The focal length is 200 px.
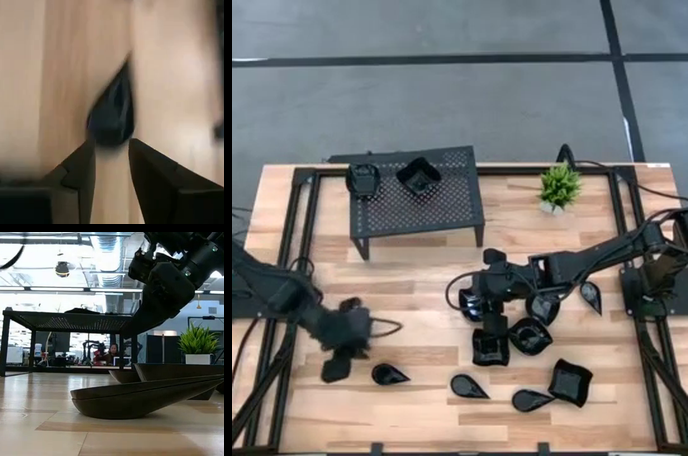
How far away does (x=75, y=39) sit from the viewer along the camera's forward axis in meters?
0.206

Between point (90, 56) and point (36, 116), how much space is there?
83 mm

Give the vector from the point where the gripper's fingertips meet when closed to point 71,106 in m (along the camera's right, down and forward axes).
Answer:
(-0.040, -0.026, 0.084)

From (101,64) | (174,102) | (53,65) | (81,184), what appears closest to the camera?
(81,184)

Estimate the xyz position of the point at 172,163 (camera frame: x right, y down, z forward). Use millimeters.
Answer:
(23, 19, 78)

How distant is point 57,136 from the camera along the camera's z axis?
0.184 metres

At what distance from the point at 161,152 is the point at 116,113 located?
7.3 centimetres

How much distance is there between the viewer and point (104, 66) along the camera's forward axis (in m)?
0.215

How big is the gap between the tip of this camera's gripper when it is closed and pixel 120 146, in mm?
92

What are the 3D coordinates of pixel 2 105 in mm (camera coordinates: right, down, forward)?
(-96, -6, 169)

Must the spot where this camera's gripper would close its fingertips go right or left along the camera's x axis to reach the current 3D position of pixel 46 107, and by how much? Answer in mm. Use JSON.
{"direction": "left", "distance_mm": 62}

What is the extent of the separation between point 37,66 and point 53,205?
174 mm

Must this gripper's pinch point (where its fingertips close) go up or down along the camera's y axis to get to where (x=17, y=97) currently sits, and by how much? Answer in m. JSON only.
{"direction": "up", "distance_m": 0.033}

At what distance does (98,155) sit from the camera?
0.197m

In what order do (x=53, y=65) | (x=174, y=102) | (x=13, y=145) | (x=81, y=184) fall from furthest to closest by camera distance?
(x=174, y=102) > (x=53, y=65) > (x=13, y=145) > (x=81, y=184)

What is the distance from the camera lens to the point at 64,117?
190 millimetres

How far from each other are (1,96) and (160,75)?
17.3 centimetres

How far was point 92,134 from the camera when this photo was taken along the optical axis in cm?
19.1

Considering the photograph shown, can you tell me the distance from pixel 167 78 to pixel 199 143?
88mm

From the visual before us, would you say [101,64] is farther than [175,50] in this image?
No

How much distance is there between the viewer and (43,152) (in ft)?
0.580

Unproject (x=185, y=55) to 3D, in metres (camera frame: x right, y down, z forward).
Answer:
(0.093, -0.072, 0.265)

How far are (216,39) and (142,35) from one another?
123 millimetres

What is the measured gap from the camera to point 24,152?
0.170 meters

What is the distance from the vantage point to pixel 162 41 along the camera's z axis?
0.253 metres

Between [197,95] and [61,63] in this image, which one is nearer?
[61,63]

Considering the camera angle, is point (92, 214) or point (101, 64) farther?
point (101, 64)
